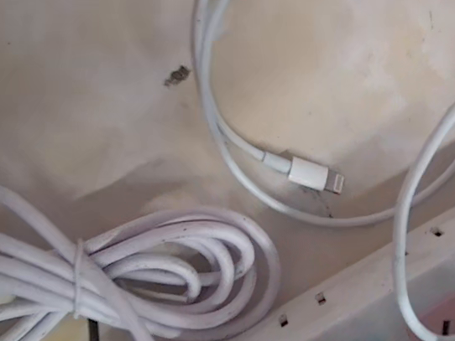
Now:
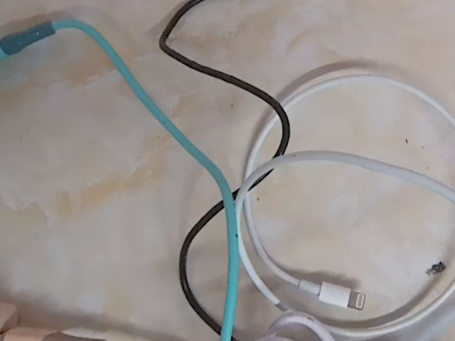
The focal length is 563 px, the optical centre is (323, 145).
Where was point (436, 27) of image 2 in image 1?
out of view
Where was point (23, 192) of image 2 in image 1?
out of view
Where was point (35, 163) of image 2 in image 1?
out of view
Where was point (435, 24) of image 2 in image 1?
out of view
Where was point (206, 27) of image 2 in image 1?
out of view
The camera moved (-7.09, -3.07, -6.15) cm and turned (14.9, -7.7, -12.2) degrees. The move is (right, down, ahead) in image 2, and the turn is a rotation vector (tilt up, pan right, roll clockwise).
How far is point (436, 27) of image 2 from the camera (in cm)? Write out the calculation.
Same point in image 1: out of view, so can't triangulate
Estimated depth ≈ 26.2 cm
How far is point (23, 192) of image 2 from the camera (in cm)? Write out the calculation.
Same point in image 1: out of view, so can't triangulate
Estimated depth ≈ 24.0 cm
